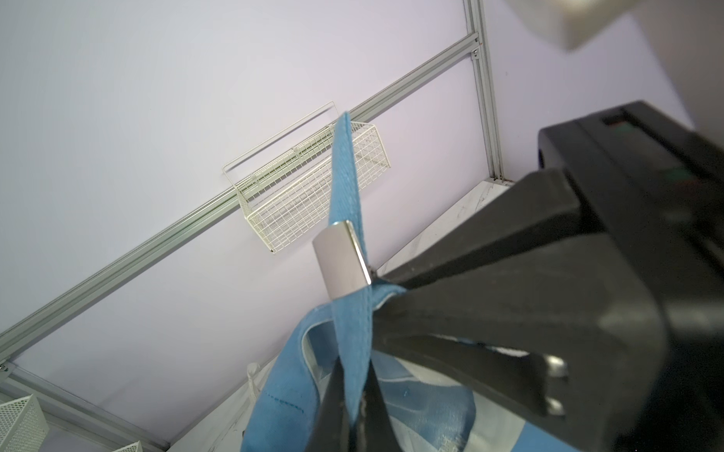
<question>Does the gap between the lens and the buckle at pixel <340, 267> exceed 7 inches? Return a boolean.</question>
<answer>false</answer>
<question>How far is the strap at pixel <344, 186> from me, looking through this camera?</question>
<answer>3 inches</answer>
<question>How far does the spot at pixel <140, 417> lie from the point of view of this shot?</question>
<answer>23 inches</answer>
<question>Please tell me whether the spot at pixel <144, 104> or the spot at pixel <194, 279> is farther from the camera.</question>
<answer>the spot at pixel <194, 279></answer>
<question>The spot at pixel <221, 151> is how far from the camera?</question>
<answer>19 inches</answer>
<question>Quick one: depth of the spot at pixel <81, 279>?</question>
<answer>18 inches</answer>
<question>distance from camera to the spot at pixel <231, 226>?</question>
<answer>22 inches</answer>
